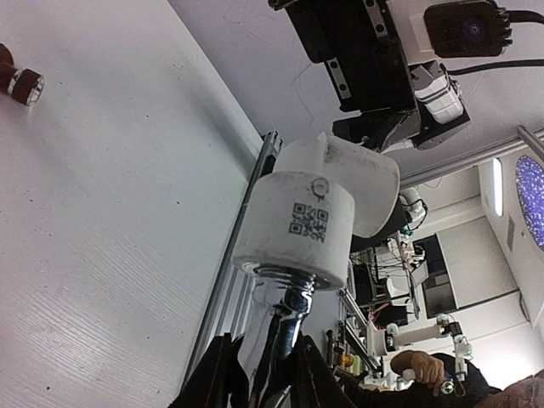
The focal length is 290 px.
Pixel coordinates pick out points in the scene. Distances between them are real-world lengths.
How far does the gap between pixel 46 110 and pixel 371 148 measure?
1.131ft

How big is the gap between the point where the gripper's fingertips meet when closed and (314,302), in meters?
0.680

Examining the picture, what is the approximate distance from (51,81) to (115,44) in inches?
6.15

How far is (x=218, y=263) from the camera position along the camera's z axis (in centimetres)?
46.5

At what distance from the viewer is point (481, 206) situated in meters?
4.792

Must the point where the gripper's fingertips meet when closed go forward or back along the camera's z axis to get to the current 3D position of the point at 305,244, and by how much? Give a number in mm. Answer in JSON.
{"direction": "back", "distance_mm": 17}

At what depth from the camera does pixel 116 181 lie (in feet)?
1.102

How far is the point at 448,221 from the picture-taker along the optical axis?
5.121 metres

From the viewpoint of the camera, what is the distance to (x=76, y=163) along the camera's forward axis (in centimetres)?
28.9

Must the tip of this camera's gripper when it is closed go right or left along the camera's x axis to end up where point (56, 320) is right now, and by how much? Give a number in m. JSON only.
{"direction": "left", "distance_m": 0.204}

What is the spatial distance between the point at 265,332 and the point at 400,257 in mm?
3019

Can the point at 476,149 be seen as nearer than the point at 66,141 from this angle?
No

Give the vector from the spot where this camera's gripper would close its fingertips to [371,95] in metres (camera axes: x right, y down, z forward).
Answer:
(0.082, -0.132, 0.111)

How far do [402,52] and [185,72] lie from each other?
486 mm

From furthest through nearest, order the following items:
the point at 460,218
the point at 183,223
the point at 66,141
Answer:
1. the point at 460,218
2. the point at 183,223
3. the point at 66,141

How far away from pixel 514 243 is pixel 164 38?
211.72 inches

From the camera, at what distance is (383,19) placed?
0.163 metres

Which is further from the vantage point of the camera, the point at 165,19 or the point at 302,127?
the point at 302,127

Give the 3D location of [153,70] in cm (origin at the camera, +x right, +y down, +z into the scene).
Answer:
(-19.8, -22.8, 45.7)

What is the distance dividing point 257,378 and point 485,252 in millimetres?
6155

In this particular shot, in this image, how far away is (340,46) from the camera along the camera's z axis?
188 millimetres

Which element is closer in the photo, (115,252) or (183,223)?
(115,252)

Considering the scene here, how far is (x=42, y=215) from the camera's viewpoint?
23.7cm

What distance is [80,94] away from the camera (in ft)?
1.024

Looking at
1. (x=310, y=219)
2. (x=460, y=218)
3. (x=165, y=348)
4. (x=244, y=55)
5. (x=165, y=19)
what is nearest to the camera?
(x=310, y=219)

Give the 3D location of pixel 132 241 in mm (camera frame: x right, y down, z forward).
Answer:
(-165, 53, 332)

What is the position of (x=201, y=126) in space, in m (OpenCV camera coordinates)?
(-0.123, -0.142, 0.545)
